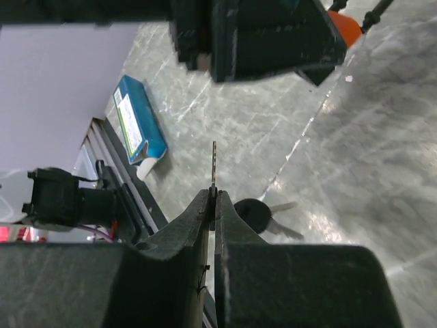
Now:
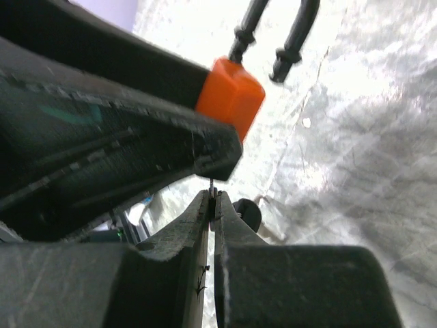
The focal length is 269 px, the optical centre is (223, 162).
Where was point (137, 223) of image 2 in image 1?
[141, 179]
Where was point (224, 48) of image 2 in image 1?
hidden
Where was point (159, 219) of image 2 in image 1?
[166, 177]
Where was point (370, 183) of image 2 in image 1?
[405, 122]
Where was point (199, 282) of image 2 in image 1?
on the gripper
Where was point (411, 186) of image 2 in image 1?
out of view
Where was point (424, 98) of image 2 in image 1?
out of view
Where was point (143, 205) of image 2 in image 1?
[155, 160]
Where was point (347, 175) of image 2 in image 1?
[384, 117]
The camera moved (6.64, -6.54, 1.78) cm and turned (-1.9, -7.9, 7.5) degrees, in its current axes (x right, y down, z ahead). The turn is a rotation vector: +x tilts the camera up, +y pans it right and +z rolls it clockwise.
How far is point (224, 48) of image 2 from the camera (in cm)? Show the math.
Match in image 1: hidden, so can't triangulate
Estimated depth ≈ 27.9 cm
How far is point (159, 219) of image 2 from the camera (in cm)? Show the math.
Match in image 1: (166, 177)
Lens distortion: small
Without the rotation = (166, 177) rotated by (1.9, 7.9, -7.5) degrees = (206, 173)
Parallax in x = 206 − 159 = 47 px
Pixels from centre = 206 − 223 = -17 px
Depth = (focal length × move right − pixels from centre × move ahead) / parallax = (269 × 6.64 − (-17) × 1.78) / 47 = (1786.16 − (-30.26)) / 47 = 1816.42 / 47 = 38.6 cm
